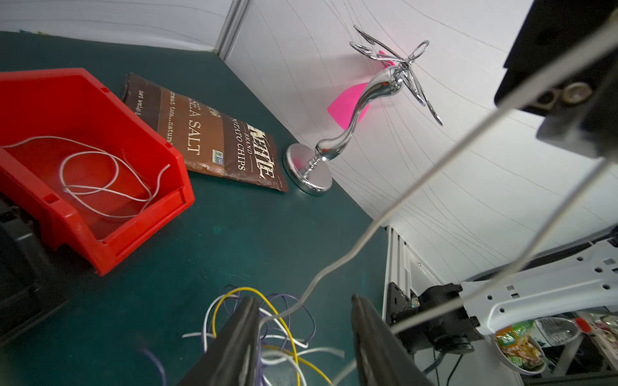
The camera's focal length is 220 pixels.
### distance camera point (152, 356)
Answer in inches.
8.1 in

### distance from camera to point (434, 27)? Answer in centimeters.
46.8 cm

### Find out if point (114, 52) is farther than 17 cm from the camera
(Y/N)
Y

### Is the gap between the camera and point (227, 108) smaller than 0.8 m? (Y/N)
Y

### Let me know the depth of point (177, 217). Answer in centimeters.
29.4 cm

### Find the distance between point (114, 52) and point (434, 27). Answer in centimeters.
63.8 cm

